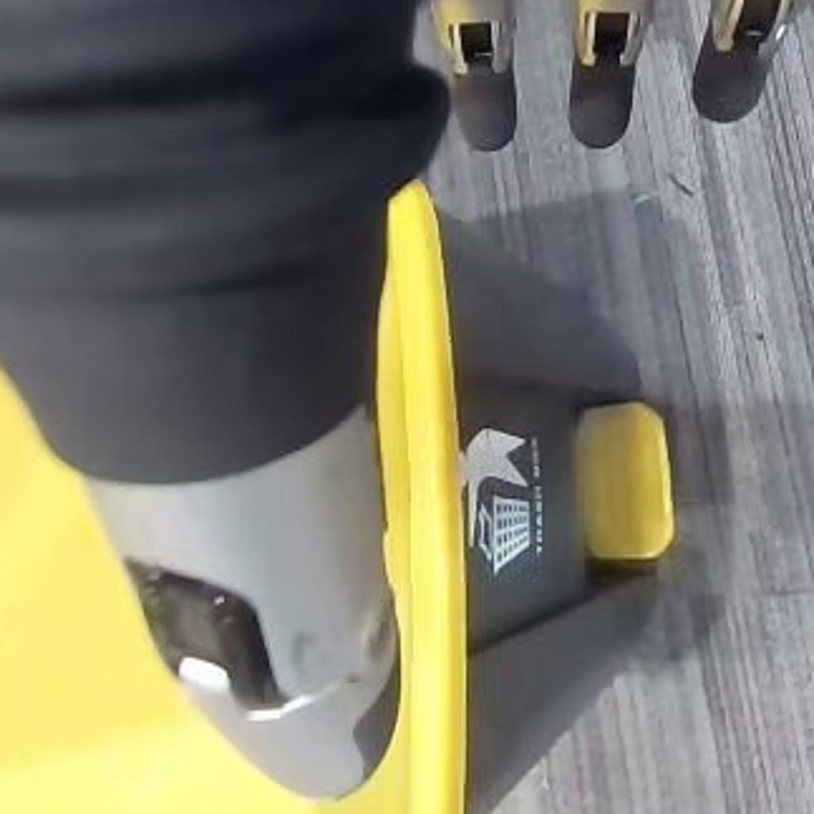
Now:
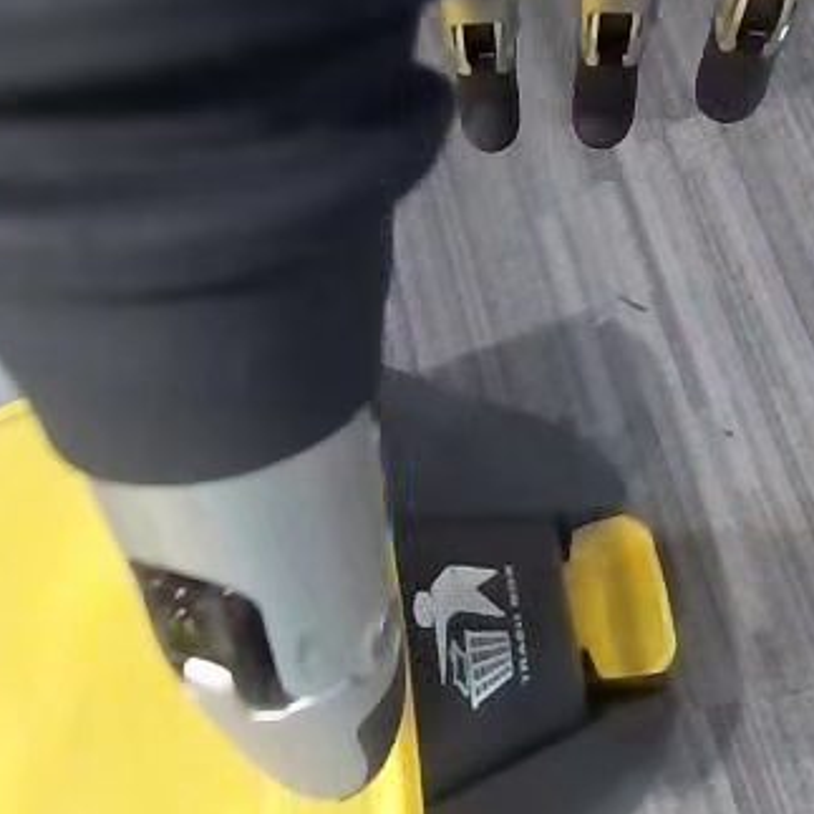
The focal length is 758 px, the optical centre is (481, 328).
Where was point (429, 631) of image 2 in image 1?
[464, 491]
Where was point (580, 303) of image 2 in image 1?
[623, 177]
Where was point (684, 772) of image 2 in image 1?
[657, 651]
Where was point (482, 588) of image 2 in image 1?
[511, 456]
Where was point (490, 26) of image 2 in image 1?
on the gripper
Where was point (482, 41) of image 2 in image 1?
on the gripper
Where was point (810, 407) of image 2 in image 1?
out of view
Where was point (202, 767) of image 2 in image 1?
hidden
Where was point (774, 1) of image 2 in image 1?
on the gripper
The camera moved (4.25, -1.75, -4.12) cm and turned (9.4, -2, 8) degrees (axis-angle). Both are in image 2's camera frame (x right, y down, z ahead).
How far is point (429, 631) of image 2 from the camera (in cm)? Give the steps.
Same point in image 1: (464, 491)
Lens distortion: small
With the camera's turn undone = (464, 491) rotated by (-9.4, 2, -8) degrees = (523, 626)
Parallax in x = 523 − 429 = 94 px
Pixels from centre = 523 − 481 = 42 px
Depth = (focal length × move right − pixels from centre × move ahead) ÷ parallax = (758 × 4.25 − 42 × (-4.12)) ÷ 94 = (3221.5 − (-173.04)) ÷ 94 = 3394.54 ÷ 94 = 36.1 cm
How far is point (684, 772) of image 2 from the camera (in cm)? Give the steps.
Same point in image 1: (657, 651)
Lens distortion: small
With the camera's turn undone = (657, 651) rotated by (-9.4, 2, -8) degrees = (759, 781)
Parallax in x = 759 − 684 = 75 px
Pixels from centre = 759 − 481 = 278 px
Depth = (focal length × move right − pixels from centre × move ahead) ÷ parallax = (758 × 4.25 − 278 × (-4.12)) ÷ 75 = (3221.5 − (-1145.36)) ÷ 75 = 4366.86 ÷ 75 = 58.2 cm
